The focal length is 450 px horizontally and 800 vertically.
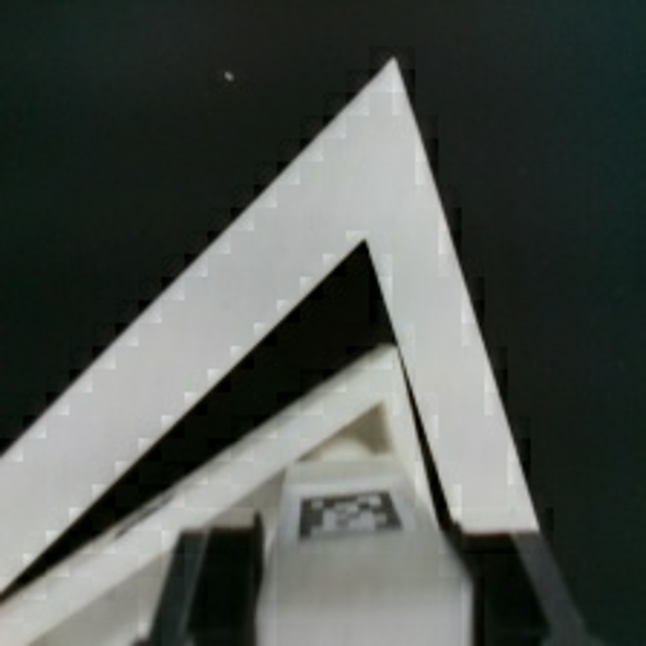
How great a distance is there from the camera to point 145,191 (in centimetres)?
15.8

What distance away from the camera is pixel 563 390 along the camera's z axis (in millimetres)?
151

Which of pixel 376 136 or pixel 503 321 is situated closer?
pixel 376 136

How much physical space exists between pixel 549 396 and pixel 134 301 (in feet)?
0.469

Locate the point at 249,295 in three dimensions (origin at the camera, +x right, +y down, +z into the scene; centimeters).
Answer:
(-2.2, -0.4, 12.8)

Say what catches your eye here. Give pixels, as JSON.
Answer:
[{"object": "leg", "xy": [350, 520]}]

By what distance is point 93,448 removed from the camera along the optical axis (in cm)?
13.3

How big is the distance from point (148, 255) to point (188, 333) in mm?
40

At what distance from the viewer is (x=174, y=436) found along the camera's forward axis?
0.450ft

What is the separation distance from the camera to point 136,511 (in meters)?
0.142

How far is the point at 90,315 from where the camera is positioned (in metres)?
0.162

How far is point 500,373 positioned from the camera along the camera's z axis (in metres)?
0.152

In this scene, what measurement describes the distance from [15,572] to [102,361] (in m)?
0.048

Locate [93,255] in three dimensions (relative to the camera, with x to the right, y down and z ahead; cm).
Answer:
(-8.2, -1.2, 16.1)

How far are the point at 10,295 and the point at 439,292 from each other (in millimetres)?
150

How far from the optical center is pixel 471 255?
0.151 metres

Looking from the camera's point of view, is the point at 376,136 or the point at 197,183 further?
the point at 197,183

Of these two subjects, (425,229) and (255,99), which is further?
(255,99)
